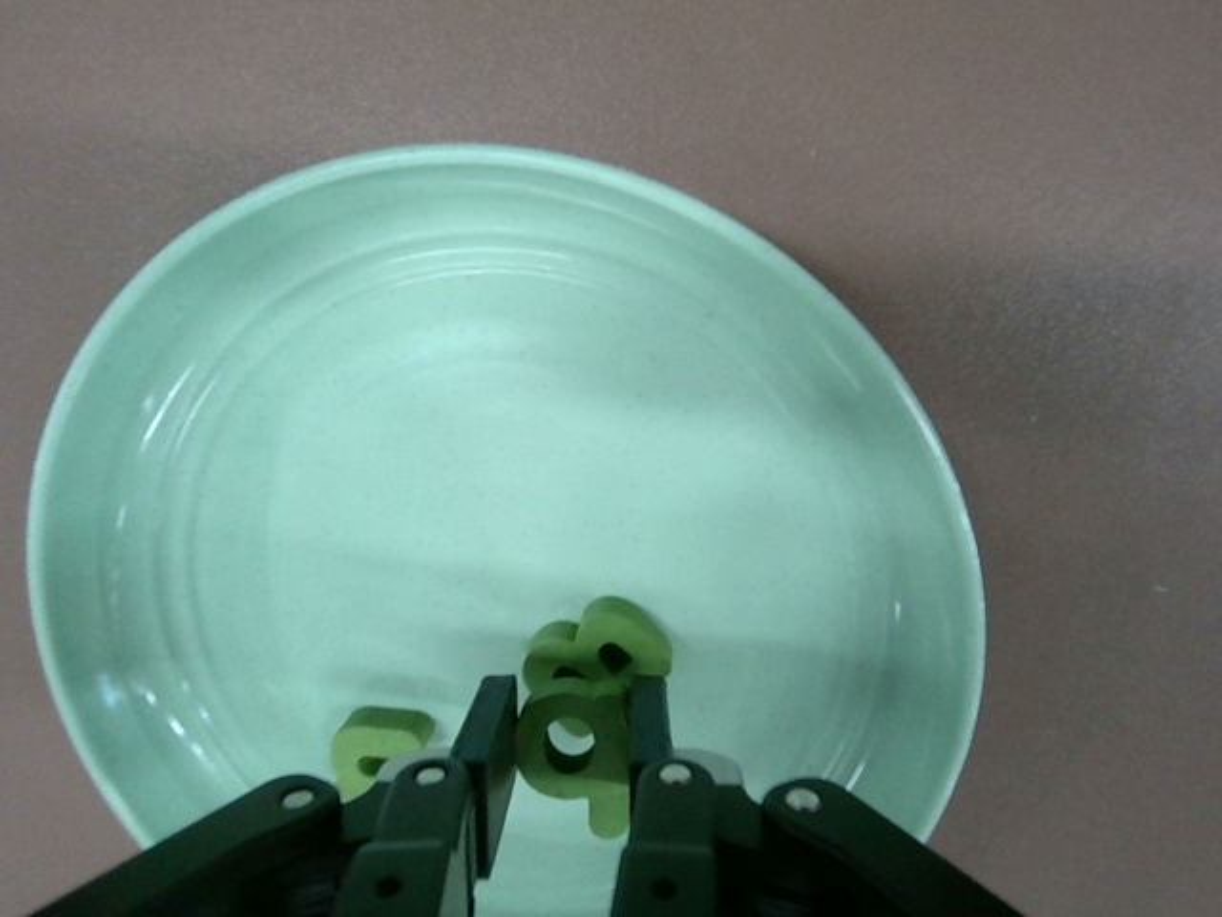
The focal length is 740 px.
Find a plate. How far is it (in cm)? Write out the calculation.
Location: (440, 396)
Edges: (32, 495), (956, 488)
Size in the image = √((956 − 32)² + (495 − 488)²) = 924 px
Physical size ≈ 18.3 cm
Depth = focal length × physical size / size in the image = 740 × 18.3 / 924 = 14.7 cm
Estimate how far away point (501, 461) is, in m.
0.163
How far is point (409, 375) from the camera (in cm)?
15.9
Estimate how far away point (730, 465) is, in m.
0.158
